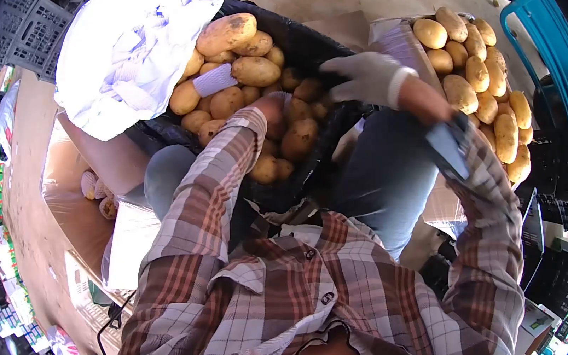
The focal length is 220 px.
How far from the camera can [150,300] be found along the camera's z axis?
0.494 feet

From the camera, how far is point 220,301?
17.5cm

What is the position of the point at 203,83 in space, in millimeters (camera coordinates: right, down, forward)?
(-184, -215, 442)

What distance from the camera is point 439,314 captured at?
0.130 meters

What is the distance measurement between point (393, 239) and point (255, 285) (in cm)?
26.3

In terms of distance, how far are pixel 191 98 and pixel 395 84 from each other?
43.2 cm

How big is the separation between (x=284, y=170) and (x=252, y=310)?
1.025ft

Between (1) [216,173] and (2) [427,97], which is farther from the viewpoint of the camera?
(1) [216,173]

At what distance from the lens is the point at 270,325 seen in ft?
0.516

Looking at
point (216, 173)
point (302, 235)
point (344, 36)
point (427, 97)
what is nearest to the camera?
point (427, 97)

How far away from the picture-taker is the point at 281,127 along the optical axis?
1.651 feet

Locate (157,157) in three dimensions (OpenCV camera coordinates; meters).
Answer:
(-0.227, -0.037, 0.345)

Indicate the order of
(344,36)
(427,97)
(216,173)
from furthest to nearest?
1. (344,36)
2. (216,173)
3. (427,97)

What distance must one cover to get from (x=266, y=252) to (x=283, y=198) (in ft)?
0.402

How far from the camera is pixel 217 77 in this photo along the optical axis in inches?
17.60

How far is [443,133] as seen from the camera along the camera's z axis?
0.180m

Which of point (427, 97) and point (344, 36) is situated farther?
point (344, 36)

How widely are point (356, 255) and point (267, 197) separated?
200mm

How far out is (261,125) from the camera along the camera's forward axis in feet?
1.152

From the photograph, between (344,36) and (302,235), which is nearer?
(302,235)

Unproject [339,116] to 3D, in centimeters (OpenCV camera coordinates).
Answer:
(10.1, -11.1, 38.0)

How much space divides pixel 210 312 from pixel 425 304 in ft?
0.662

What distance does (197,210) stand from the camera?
22.9 centimetres
